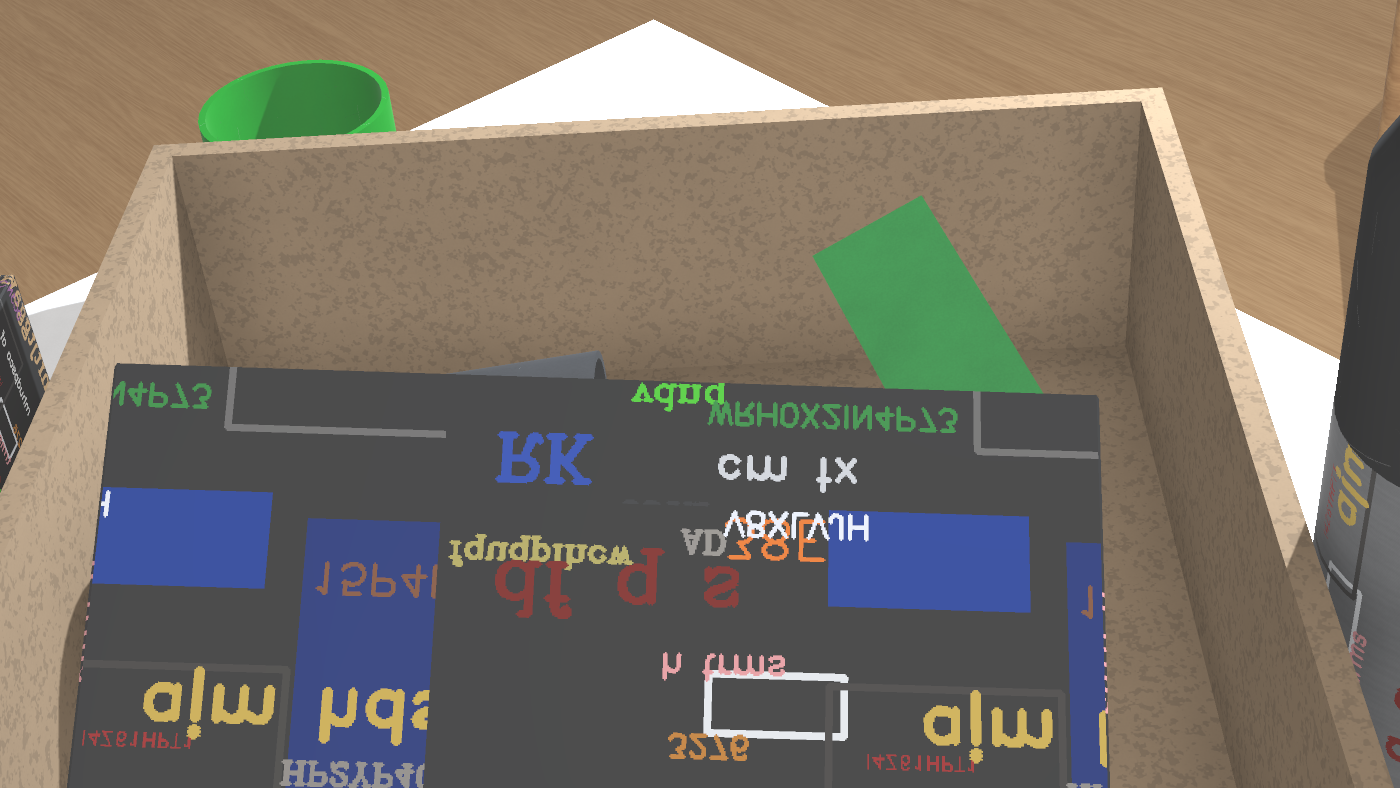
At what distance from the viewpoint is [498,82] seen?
2727 millimetres

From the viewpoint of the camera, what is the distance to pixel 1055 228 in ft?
2.709

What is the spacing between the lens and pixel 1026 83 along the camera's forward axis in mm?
2621

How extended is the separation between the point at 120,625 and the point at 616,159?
1.143 ft

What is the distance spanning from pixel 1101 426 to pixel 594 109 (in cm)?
36.0

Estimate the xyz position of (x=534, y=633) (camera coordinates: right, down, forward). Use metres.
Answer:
(-0.042, 0.061, 0.518)

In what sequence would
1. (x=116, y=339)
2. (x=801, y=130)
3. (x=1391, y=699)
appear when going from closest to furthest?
(x=1391, y=699)
(x=116, y=339)
(x=801, y=130)

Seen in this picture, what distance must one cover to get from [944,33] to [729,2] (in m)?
0.317

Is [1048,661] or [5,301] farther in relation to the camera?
[5,301]

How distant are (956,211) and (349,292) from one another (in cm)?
25.2

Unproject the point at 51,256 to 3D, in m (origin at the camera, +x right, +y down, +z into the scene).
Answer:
(-0.782, -0.166, 2.466)

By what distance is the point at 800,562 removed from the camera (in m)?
0.525

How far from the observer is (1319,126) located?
2486 mm

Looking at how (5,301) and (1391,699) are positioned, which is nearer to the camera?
(1391,699)

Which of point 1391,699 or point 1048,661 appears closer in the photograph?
point 1048,661

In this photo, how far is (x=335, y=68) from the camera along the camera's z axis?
91.1 cm

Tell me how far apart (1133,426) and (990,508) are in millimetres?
304

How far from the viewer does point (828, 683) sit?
0.516 metres

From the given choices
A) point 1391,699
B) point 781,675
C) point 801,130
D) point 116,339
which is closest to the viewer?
point 781,675

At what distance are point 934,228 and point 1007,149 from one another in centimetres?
7.0

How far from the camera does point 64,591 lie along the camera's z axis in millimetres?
674

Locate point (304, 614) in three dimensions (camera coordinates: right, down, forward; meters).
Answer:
(-0.100, 0.056, 0.518)

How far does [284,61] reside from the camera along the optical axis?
2821mm
